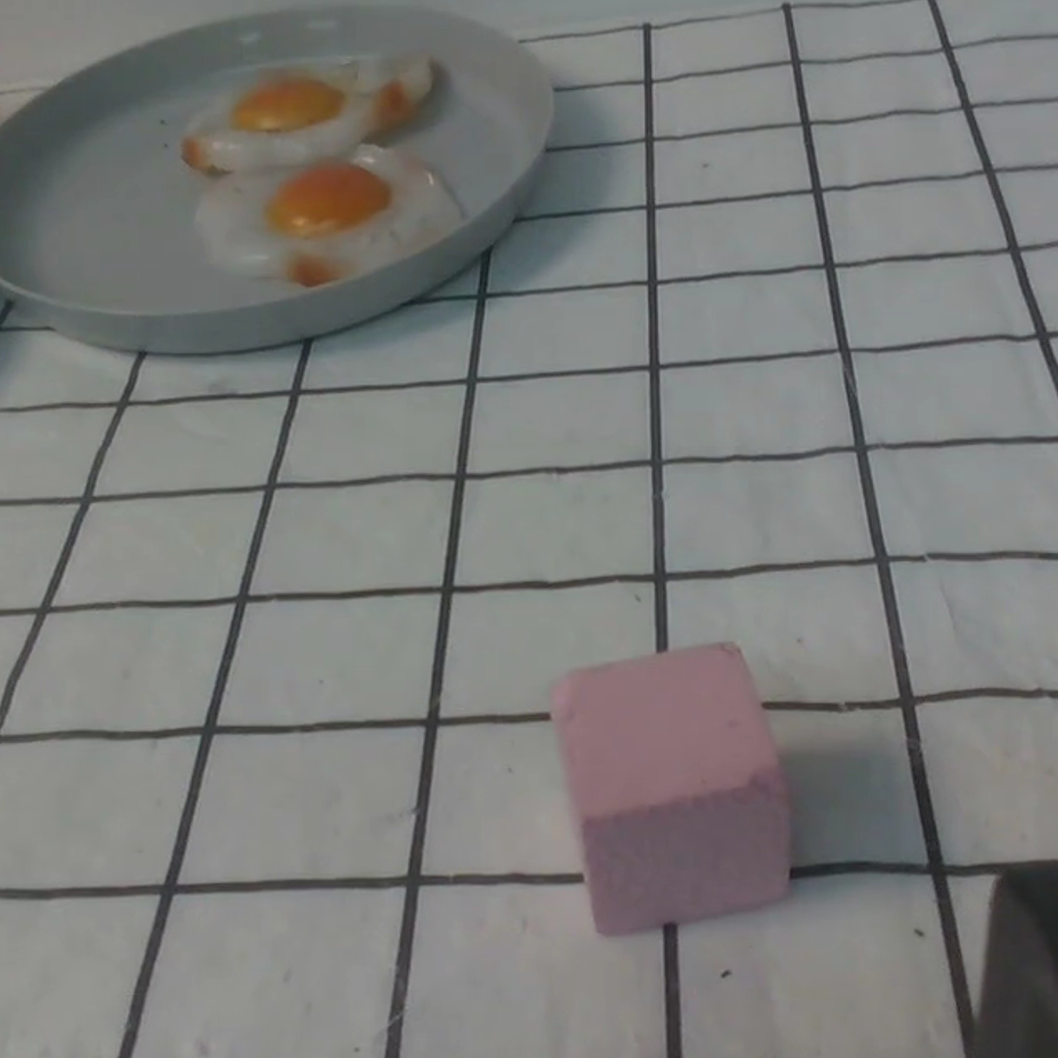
Input: the pink cube near <662, 725> how wide
Answer in millimeters. Write numbers in words.
Output: thirty-four millimetres
